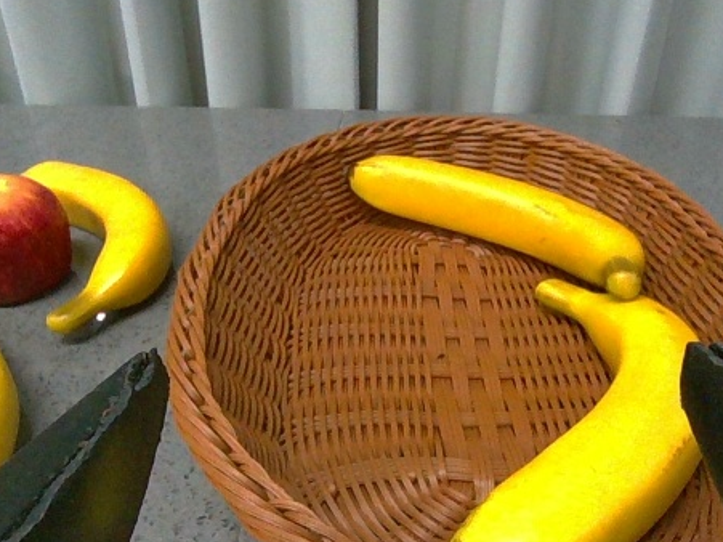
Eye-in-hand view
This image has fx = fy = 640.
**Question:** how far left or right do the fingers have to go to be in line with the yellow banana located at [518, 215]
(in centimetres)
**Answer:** For the yellow banana located at [518, 215]: 8.5 cm to the right.

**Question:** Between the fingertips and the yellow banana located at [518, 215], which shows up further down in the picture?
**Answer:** The fingertips are further down in the picture.

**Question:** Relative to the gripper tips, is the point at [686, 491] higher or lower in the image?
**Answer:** In the image, the point at [686, 491] appears lower than the gripper tips.

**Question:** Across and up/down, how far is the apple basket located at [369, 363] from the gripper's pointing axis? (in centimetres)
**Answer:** The sideways and vertical offset from the gripper's axis to the apple basket located at [369, 363] is 0.1 cm to the left and 14.4 cm down.

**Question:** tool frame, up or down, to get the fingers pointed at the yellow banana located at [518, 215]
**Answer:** In the gripper's frame, the vertical direction toward the yellow banana located at [518, 215] is down.

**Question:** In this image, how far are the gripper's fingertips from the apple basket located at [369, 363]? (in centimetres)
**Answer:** Close to 21.2 cm.

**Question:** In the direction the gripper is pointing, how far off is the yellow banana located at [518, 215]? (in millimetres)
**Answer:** About 240 mm.

